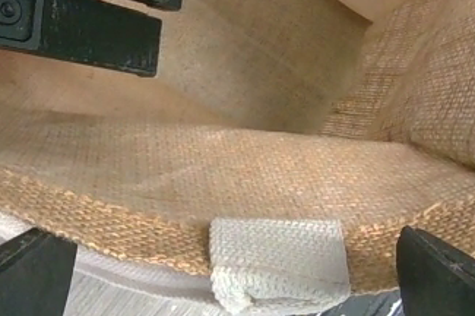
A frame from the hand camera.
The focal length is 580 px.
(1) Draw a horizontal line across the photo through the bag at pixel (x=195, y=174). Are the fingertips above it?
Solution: no
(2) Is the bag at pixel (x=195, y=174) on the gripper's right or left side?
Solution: left
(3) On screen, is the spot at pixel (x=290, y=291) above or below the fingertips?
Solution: below
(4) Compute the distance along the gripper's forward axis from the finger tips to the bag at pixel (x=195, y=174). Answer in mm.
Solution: 31 mm
